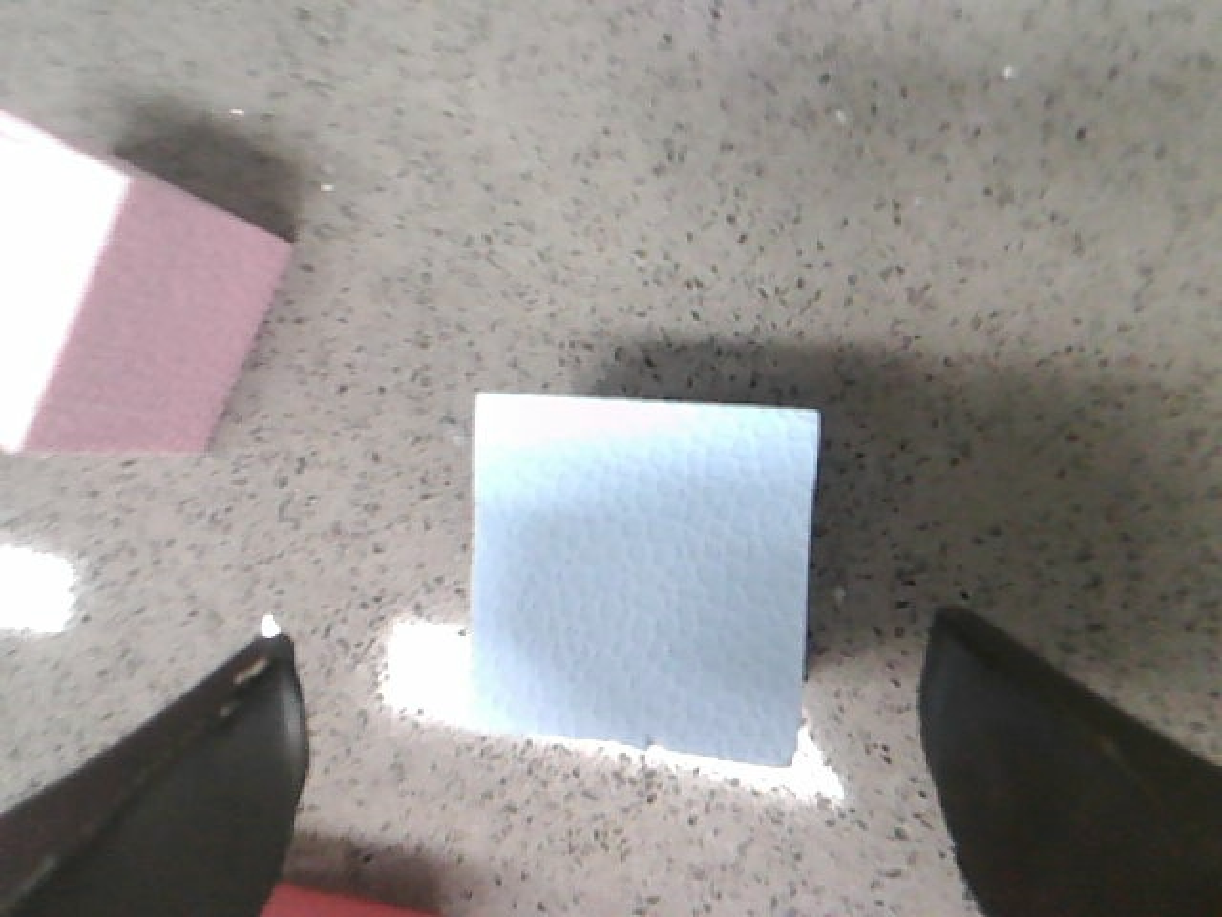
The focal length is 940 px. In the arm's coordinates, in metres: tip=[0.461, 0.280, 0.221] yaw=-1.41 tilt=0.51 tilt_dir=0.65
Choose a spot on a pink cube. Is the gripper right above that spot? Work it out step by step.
Pink cube: pixel (138, 287)
Where the gripper would land: (688, 649)
Gap right in the picture ≈ -0.115 m
Gap up in the picture ≈ 0.070 m
Picture right, in the arm's axes = (cos(yaw), sin(yaw)) = (cos(-1.41), sin(-1.41)) = (0.160, -0.987)
Picture up, in the arm's axes = (-sin(yaw), cos(yaw)) = (0.987, 0.160)
Move = gap right × picture right + gap up × picture up = -0.115 × (0.160, -0.987) + 0.070 × (0.987, 0.160) = (0.051, 0.125) m
Target = tip + move = (0.461, 0.280) + (0.051, 0.125) = (0.512, 0.405) m
Length of the move = √(0.051² + 0.125²) = 0.135 m
Lined up (within 0.02 m)? 0.135 ≥ 0.02, so no
